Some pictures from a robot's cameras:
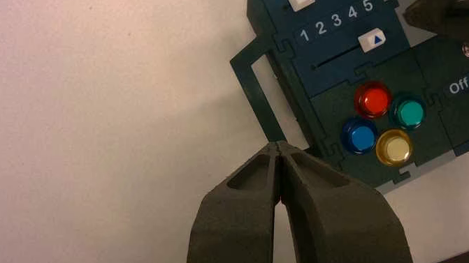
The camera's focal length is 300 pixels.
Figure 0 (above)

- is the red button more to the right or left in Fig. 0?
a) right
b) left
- a
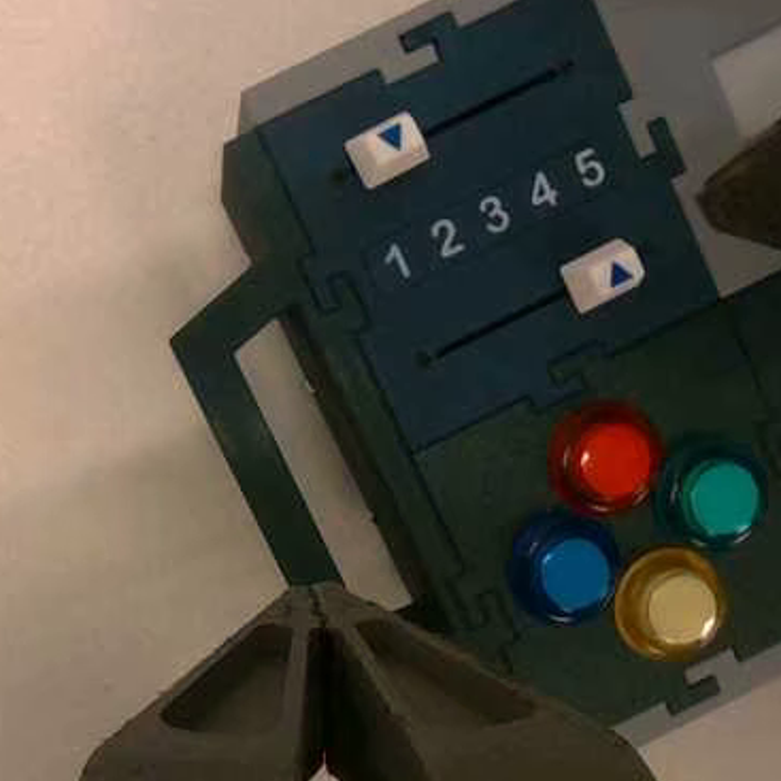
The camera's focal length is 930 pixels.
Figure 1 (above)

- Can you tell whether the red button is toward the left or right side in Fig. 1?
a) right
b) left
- a
